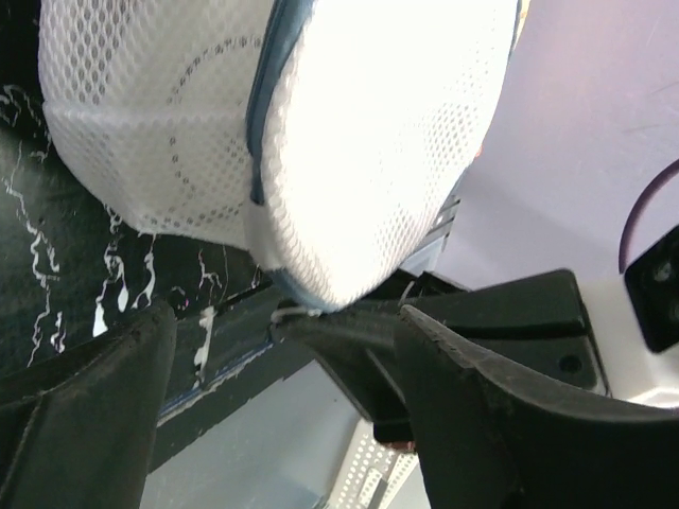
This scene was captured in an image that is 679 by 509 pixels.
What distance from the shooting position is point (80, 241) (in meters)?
0.210

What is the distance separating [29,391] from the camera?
72mm

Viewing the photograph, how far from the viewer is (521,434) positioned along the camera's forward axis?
72 millimetres

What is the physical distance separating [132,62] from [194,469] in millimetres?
359

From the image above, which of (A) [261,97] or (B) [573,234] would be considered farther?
(B) [573,234]

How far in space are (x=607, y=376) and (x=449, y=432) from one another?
0.121m

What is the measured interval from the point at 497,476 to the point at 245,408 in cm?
37.4

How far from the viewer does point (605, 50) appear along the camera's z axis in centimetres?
57.7

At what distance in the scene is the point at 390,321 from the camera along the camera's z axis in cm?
19.1

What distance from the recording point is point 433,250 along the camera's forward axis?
735 mm

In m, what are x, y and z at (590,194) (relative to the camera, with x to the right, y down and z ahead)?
(0.322, -0.077, 0.628)

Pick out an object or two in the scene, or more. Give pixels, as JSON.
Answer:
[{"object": "bag", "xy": [336, 191]}]

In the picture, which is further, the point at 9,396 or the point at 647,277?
the point at 647,277

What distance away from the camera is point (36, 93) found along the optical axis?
16.9 centimetres

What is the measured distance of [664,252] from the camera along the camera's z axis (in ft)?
0.640

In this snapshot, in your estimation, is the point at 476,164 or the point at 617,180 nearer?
the point at 617,180

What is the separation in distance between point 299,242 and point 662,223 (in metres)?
0.601

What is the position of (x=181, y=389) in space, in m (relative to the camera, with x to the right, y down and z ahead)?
(-0.116, 0.100, 0.326)
